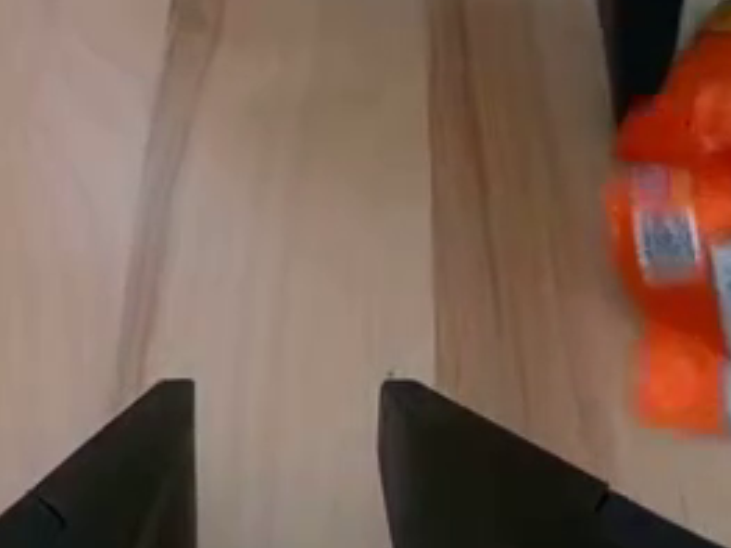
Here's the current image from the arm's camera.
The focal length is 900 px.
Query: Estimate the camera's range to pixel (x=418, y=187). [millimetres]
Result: approx. 153 millimetres
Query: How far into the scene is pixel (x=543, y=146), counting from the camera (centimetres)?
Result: approx. 16.1 centimetres
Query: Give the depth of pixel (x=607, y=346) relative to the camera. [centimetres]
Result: approx. 14.4 centimetres
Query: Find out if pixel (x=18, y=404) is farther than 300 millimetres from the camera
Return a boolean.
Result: false
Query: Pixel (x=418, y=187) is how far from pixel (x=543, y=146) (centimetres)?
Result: approx. 2.4 centimetres
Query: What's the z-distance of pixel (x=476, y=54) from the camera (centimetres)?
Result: approx. 16.9 centimetres
